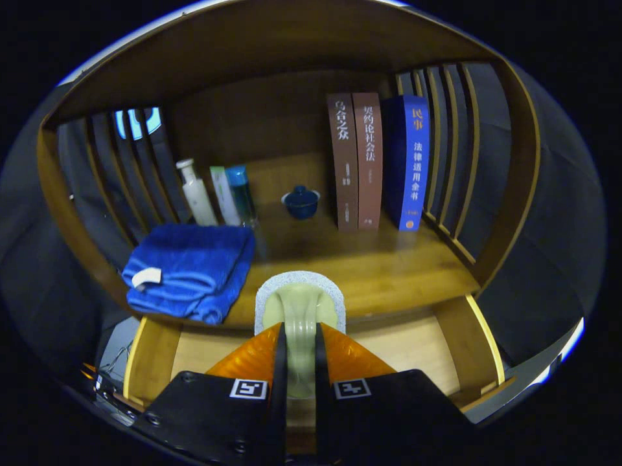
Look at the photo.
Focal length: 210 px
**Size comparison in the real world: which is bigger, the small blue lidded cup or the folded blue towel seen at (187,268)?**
The folded blue towel.

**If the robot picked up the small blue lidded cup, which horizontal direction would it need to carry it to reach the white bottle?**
Left.

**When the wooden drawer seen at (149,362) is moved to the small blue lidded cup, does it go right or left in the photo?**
Right.

